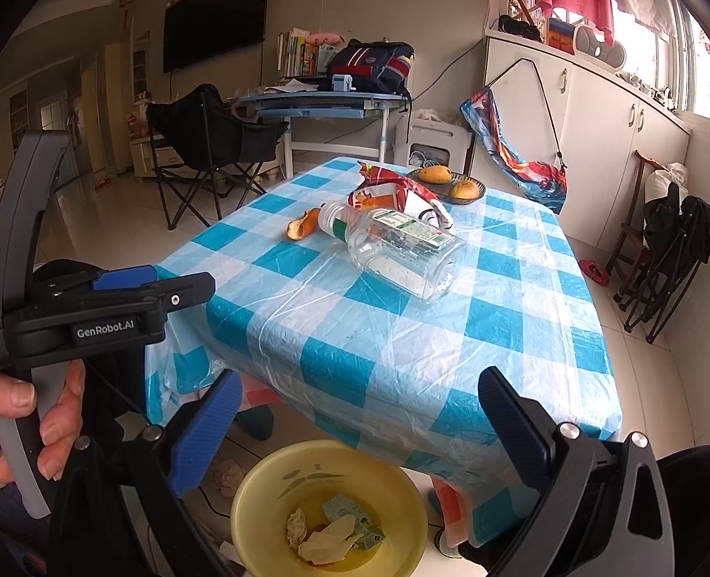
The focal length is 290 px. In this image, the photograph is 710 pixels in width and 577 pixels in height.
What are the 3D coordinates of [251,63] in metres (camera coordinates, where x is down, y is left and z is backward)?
(-1.520, 0.707, -1.417)

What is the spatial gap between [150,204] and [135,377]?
1.84m

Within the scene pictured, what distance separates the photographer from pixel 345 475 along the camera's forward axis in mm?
367

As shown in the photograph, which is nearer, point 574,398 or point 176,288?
point 176,288

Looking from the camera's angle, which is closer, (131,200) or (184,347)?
(184,347)

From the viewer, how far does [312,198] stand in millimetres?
428

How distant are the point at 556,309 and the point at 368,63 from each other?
115.8 cm

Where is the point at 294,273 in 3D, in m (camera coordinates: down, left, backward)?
(-0.014, 0.058, -0.274)

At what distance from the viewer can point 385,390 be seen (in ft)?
0.62

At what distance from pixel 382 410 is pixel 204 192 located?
1814 millimetres

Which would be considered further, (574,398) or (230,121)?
(230,121)

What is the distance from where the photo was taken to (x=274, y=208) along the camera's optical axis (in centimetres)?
39.3

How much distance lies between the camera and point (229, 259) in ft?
0.94

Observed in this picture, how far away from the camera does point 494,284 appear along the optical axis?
0.898ft

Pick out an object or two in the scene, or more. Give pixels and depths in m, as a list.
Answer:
- yellow bin (330,517): 0.373 m

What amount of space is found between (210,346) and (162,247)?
112.1 cm

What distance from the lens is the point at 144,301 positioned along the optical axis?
0.10 metres

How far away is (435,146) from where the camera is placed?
1.20 m
